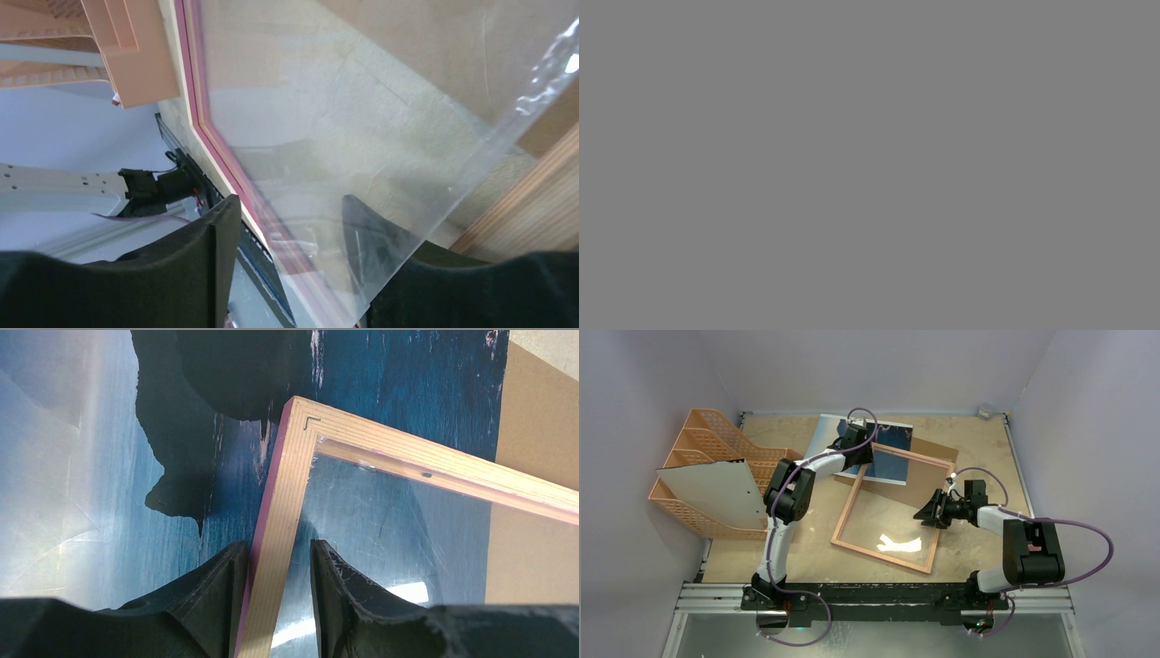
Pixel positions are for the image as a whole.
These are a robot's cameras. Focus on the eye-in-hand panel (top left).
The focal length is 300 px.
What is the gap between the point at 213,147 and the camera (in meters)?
0.402

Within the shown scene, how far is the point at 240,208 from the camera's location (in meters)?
0.132

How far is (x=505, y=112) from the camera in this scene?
9.6 centimetres

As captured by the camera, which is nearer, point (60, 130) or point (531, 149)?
point (531, 149)

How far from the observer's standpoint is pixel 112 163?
79.6cm

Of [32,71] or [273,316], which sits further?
[32,71]

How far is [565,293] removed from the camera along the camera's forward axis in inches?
1.21

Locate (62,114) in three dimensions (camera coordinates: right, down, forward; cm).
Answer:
(-54.4, -12.7, 68.8)

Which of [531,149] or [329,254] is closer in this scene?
[531,149]

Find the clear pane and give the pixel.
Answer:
(341, 102)

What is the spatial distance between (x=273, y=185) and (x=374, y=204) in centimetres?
13.2

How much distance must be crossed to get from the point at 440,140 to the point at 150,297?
0.378 feet

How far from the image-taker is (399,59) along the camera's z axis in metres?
0.124

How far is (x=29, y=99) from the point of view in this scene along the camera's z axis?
0.641m

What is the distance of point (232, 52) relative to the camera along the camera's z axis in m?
0.264

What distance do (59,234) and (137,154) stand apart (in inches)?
11.13

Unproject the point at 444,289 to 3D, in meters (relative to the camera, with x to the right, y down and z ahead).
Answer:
(0.025, 0.020, 0.049)

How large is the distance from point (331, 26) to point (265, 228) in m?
0.226
